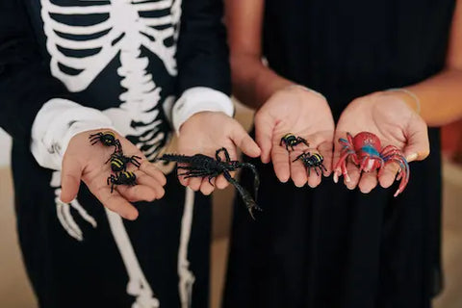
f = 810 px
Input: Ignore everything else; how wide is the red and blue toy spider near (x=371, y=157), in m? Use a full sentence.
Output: Edge to edge, the red and blue toy spider near (x=371, y=157) spans 0.083 meters.
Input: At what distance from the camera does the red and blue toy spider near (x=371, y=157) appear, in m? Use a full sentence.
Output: The depth at the red and blue toy spider near (x=371, y=157) is 0.961 meters.
